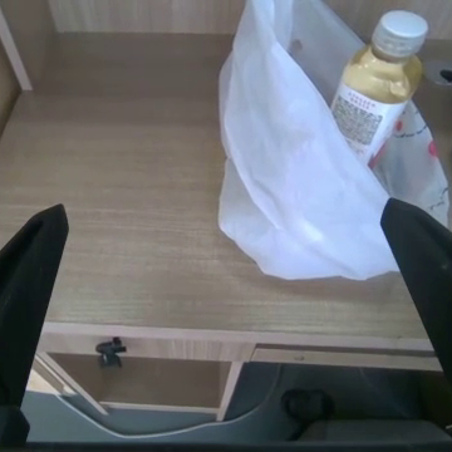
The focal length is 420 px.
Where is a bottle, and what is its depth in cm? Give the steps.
Position in the image: (381, 77)
Edges: (348, 65), (409, 99)
Span in pixels = √((409 - 348)² + (99 - 65)²) = 70 px
Physical span ≈ 6.0 cm
Distance = focal length × physical span / span in pixels = 420 × 6.0 / 70 = 36.0 cm
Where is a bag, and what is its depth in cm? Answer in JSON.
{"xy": [303, 195], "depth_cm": 35.1}
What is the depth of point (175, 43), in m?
0.610
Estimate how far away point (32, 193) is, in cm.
45.3
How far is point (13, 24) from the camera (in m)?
0.488
